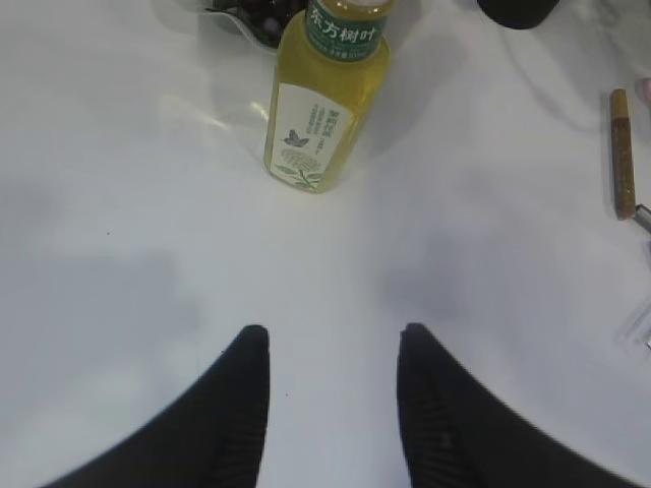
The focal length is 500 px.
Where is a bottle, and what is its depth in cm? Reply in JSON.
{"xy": [326, 102], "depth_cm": 27.7}
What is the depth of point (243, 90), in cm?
41.1
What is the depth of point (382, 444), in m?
0.34
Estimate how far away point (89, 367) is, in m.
0.32
